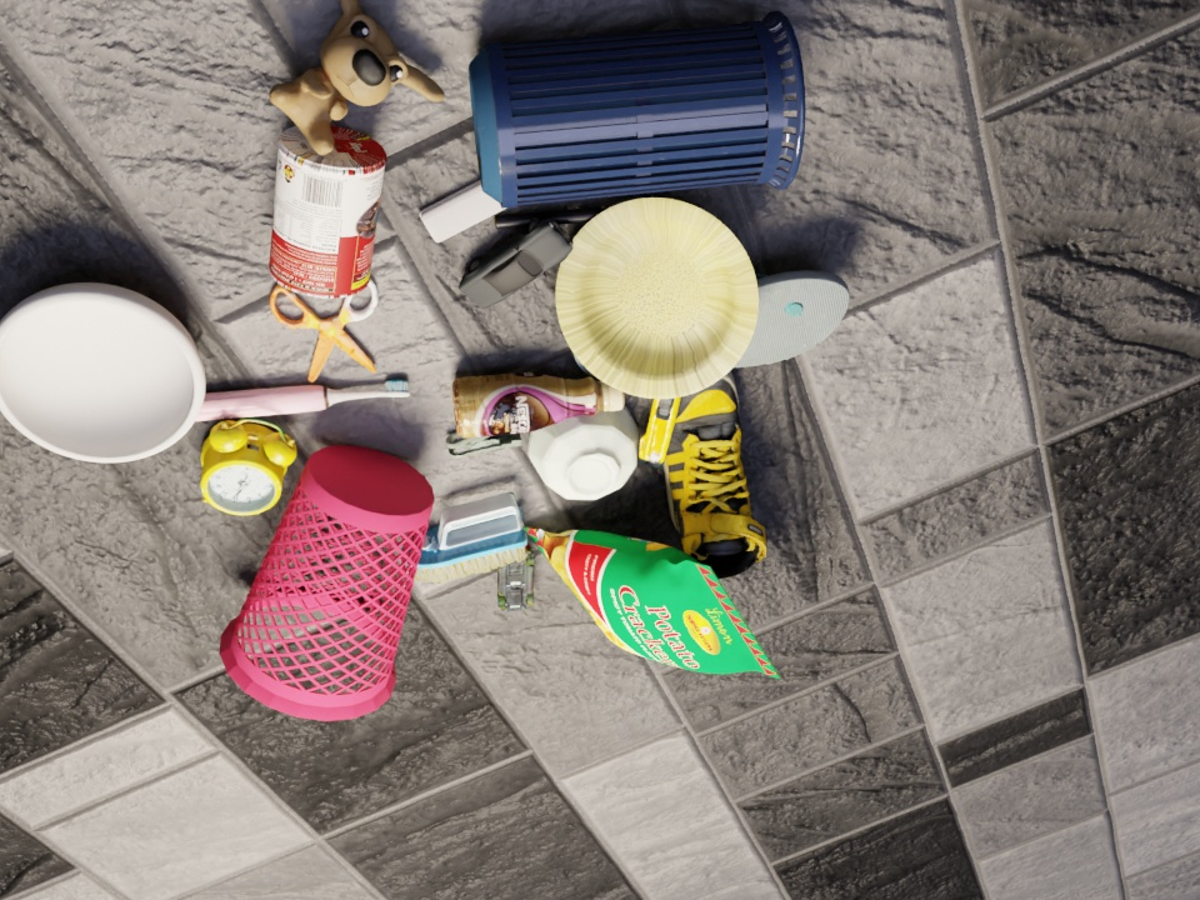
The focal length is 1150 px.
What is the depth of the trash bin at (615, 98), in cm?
92.5
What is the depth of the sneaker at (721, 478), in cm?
118.5
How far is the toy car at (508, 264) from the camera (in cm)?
103.4
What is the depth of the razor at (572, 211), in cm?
103.0
